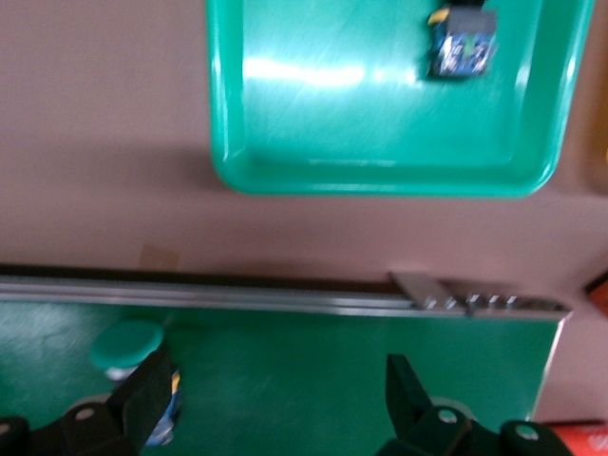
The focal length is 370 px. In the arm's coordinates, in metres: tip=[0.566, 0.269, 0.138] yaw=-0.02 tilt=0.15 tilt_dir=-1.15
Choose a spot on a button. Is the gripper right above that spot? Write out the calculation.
Button: at (128, 347)
Spot straight below the gripper: (279, 259)
Gap right in the picture ~ -0.096 m
Gap up in the picture ~ -0.030 m
Picture right, in the arm's axes = (cos(yaw), sin(yaw)) = (cos(-0.02), sin(-0.02)) = (1.000, -0.020)
Picture up, in the arm's axes = (-sin(yaw), cos(yaw)) = (0.020, 1.000)
Move = gap right * picture right + gap up * picture up = -0.096 * (1.000, -0.020) + (-0.030) * (0.020, 1.000) = (-0.097, -0.028) m
Goal = tip + move = (0.566, 0.269) + (-0.097, -0.028) = (0.469, 0.241) m
Length of the move = sqrt((-0.097)**2 + (-0.028)**2) = 0.101 m
Lined up (within 0.02 m)? 0.101 >= 0.02, so no
